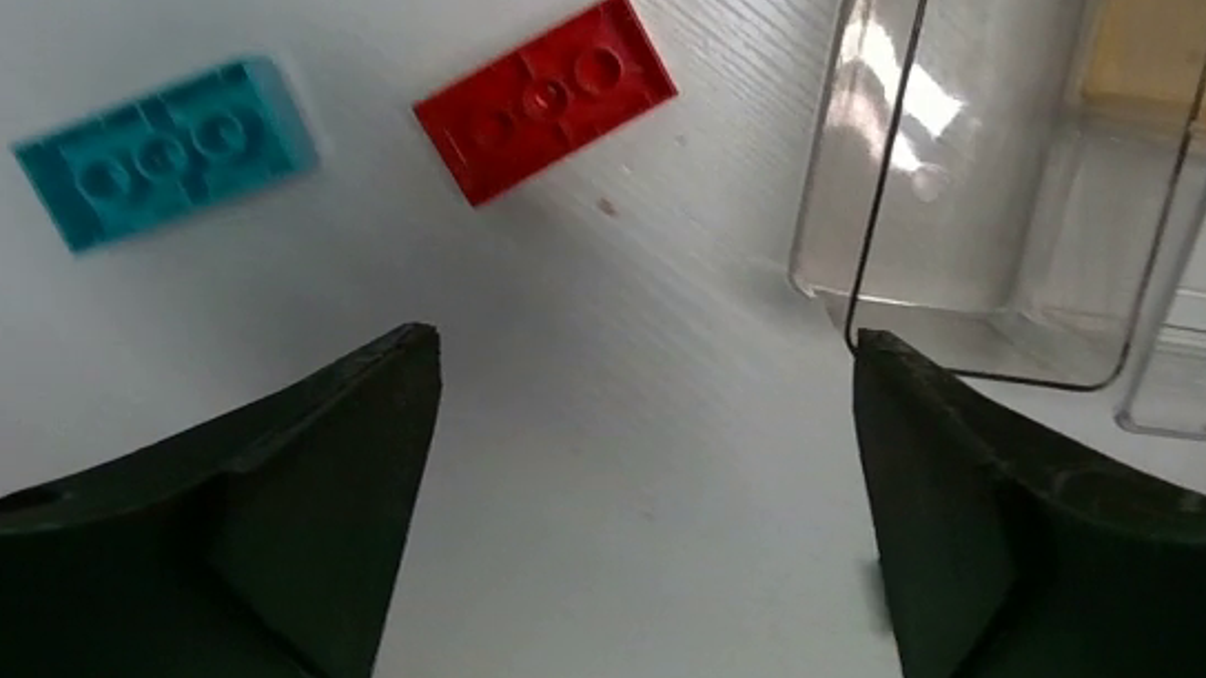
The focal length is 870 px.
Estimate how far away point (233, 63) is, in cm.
21.8
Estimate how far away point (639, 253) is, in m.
0.267
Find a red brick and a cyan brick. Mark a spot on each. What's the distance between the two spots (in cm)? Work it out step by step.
Red brick: at (546, 94), depth ≈ 23.8 cm
Cyan brick: at (165, 149), depth ≈ 22.5 cm
Gap across the image ≈ 9.9 cm
Depth gap = 23.8 − 22.5 = 1.3 cm
Straight-line distance = √(gap across the image² + depth gap²) = √(9.9² + 1.3²) = 10.0 cm
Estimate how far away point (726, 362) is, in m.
0.279
